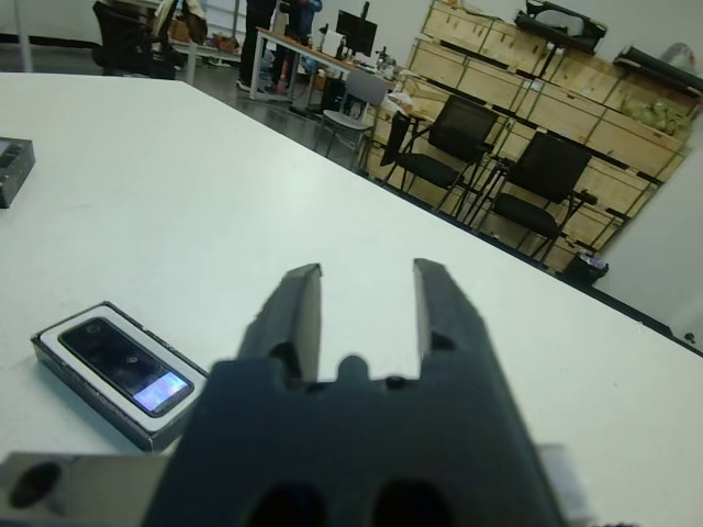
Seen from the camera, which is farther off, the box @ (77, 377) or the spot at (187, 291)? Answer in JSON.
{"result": "spot at (187, 291)"}
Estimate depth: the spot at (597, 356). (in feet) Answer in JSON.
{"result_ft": 1.4}
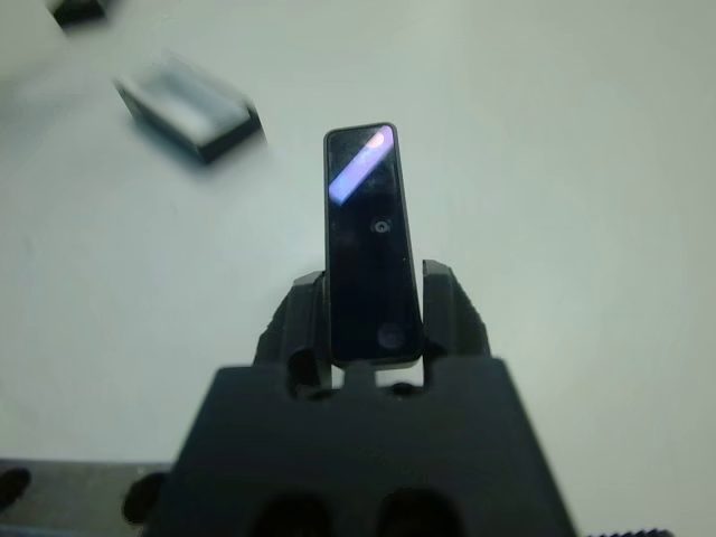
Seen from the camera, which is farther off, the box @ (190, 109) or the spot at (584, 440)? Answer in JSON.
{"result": "box @ (190, 109)"}
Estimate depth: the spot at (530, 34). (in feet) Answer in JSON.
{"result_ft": 1.0}
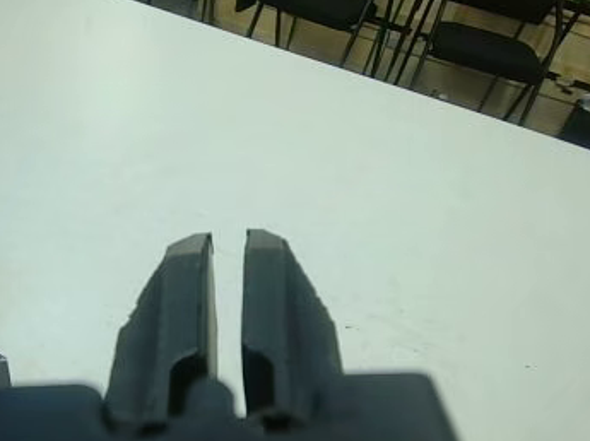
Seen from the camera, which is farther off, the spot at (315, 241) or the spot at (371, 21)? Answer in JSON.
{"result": "spot at (371, 21)"}
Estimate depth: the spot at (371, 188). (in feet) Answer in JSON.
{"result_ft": 1.4}
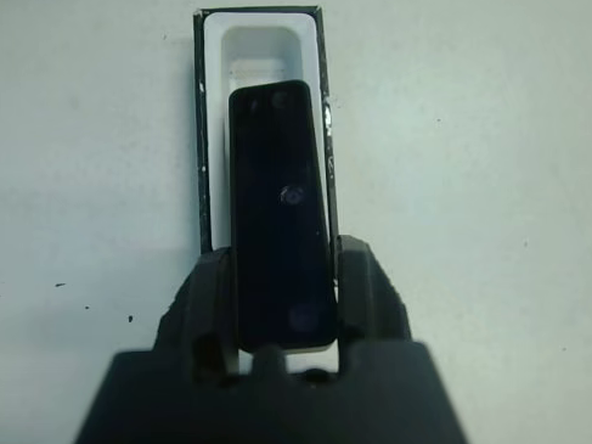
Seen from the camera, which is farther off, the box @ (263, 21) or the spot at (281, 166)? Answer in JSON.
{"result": "box @ (263, 21)"}
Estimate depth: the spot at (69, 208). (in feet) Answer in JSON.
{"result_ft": 0.5}
